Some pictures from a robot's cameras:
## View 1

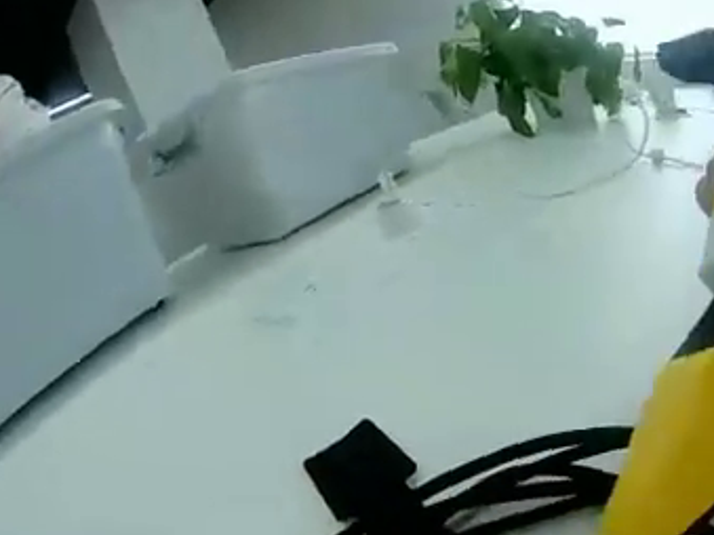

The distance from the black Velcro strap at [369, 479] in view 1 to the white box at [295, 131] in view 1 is 21 inches.
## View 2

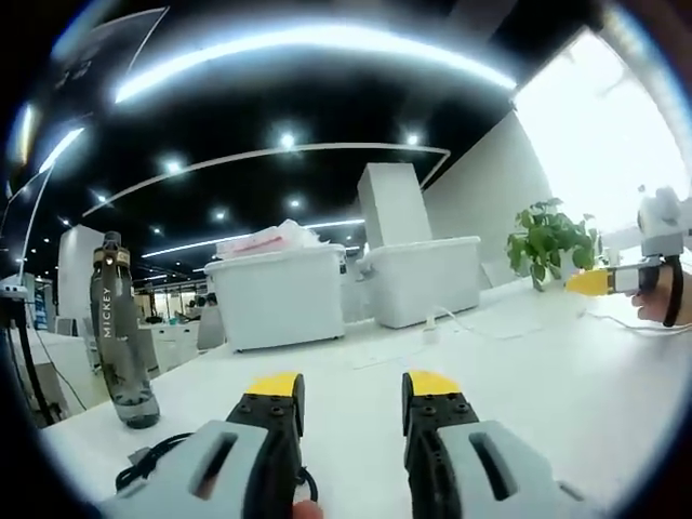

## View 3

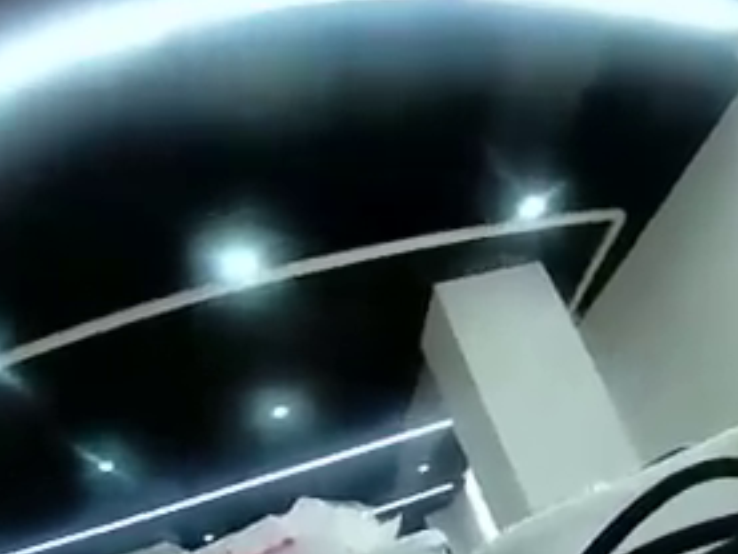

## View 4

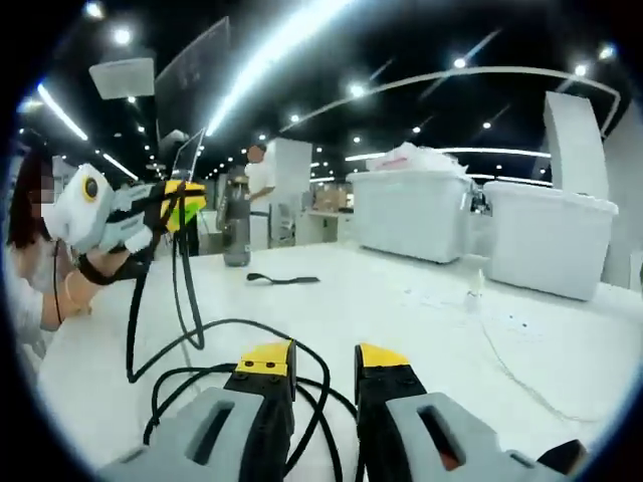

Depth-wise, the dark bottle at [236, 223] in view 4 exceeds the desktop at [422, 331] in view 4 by 9 inches.
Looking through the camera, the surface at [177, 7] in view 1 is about 97 inches away.
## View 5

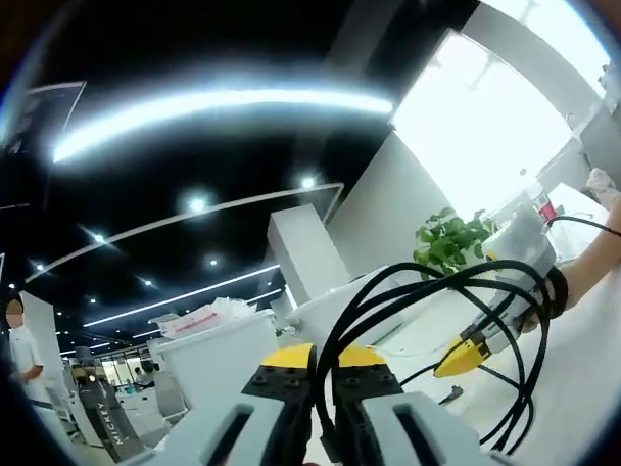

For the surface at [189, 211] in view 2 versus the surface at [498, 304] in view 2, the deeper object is the surface at [189, 211] in view 2.
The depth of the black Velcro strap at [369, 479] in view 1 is 6 inches.
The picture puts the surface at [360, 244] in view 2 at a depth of 215 inches.
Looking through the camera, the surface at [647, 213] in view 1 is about 12 inches away.
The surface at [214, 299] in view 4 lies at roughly 12 inches from the camera.
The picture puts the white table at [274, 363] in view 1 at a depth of 11 inches.
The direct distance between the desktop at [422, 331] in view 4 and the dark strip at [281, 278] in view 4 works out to 12 inches.
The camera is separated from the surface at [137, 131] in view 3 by 91 inches.
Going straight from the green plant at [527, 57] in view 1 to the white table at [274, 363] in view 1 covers 32 inches.
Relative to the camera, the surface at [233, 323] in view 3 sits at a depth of 138 inches.
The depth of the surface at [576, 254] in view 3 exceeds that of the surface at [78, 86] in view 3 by 69 inches.
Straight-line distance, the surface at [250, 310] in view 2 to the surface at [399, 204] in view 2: 110 inches.
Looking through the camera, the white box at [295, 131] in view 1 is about 24 inches away.
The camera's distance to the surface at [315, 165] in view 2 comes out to 130 inches.
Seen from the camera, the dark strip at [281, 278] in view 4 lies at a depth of 17 inches.
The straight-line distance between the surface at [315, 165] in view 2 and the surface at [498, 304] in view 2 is 130 inches.
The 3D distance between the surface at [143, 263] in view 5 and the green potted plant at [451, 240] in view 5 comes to 172 inches.
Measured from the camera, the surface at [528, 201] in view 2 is 81 inches away.
